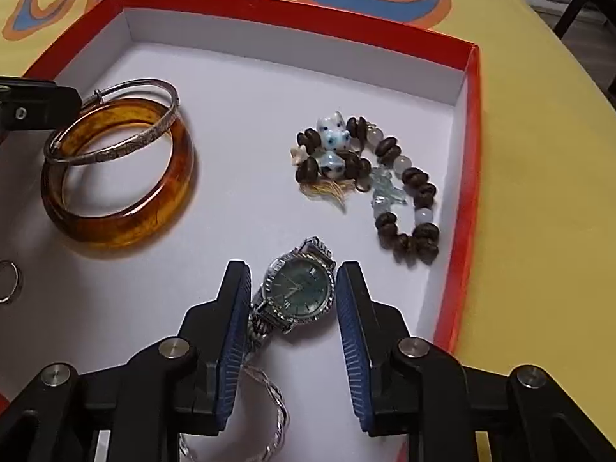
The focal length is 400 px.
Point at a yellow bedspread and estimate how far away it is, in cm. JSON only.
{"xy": [586, 285], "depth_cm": 12.9}
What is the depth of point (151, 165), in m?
0.17
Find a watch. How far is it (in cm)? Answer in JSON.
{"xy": [295, 294], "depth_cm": 12.7}
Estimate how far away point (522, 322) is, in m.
0.12
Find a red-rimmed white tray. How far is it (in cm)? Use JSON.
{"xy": [256, 69], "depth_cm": 20.3}
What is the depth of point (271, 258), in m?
0.14
